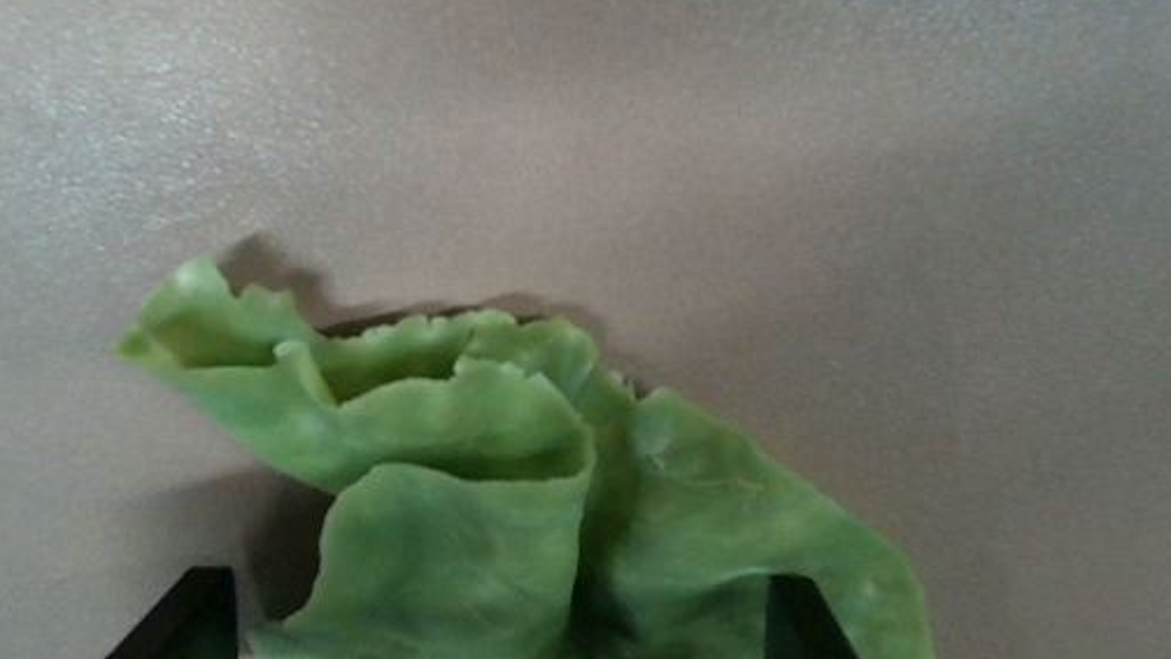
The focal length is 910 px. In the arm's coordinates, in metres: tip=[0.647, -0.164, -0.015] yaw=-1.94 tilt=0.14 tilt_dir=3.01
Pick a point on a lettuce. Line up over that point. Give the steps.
Lettuce: at (522, 641)
Going straight down, the gripper lands at: (502, 619)
Error right in the image ≈ 0.004 m
Error up in the image ≈ 0.014 m (as if seen from straight overhead; perspective puts the point's pixel below the landing spot)
Image right, in the arm's axes = (cos(yaw), sin(yaw)) = (cos(-1.94), sin(-1.94)) = (-0.361, -0.933)
Image up, in the arm's axes = (-sin(yaw), cos(yaw)) = (0.933, -0.361)
Move = error right * image right + error up * image up = 0.004 * (-0.361, -0.933) + 0.014 * (0.933, -0.361) = (0.012, -0.009) m
Target = tip + move = (0.647, -0.164) + (0.012, -0.009) = (0.659, -0.173) m
Length of the move = sqrt(0.012^2 + (-0.009)^2) = 0.015 m
Lined up before moving (within 0.02 m)? 0.015 < 0.02, so yes
